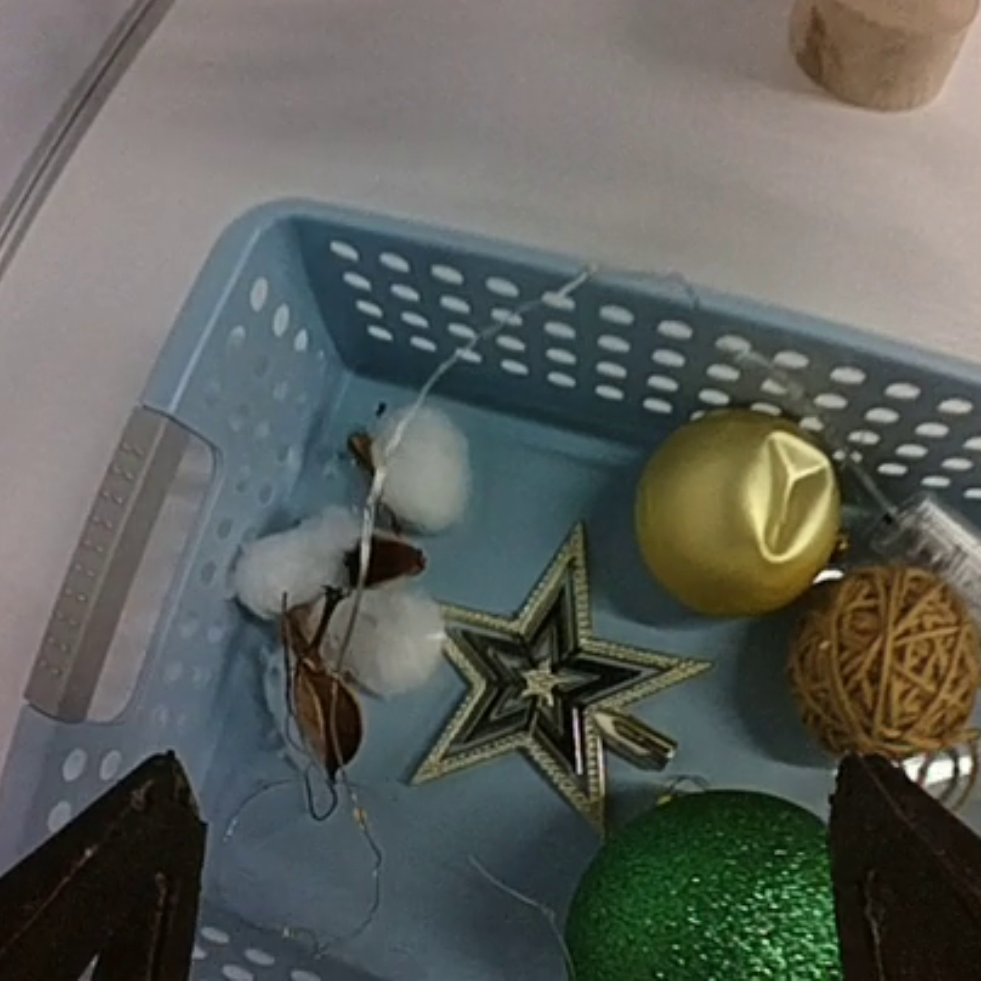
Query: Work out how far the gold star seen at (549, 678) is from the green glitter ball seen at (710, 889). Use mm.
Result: Straight line: 87 mm.
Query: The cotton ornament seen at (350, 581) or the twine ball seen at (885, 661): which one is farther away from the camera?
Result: The cotton ornament, it's more distant.
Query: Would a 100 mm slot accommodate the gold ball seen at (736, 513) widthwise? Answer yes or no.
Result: Yes.
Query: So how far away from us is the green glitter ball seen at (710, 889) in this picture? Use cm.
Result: Depth: 15.7 cm.
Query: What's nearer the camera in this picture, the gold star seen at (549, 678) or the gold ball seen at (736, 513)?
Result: It's the gold ball.
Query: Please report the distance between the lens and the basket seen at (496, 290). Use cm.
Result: 20.9 cm.
